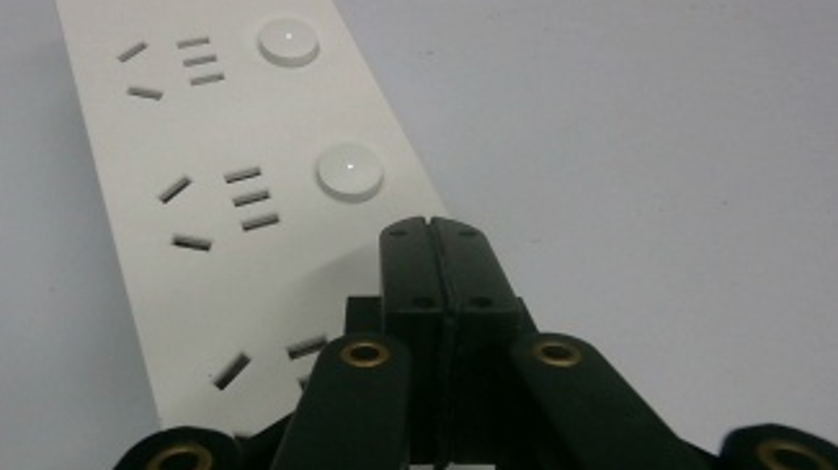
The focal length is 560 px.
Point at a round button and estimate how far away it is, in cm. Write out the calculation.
Position in the image: (349, 171)
Opposite edges: (315, 173), (382, 173)
Size in pixels = 382 - 315 = 67 px
Real size ≈ 1.4 cm
Distance from the camera = focal length * real size / size in pixels = 560 * 1.4 / 67 = 11.7 cm
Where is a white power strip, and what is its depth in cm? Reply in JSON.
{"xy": [215, 179], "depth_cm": 11.7}
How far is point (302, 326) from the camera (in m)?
0.105
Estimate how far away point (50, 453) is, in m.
0.118
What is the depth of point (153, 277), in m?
0.105
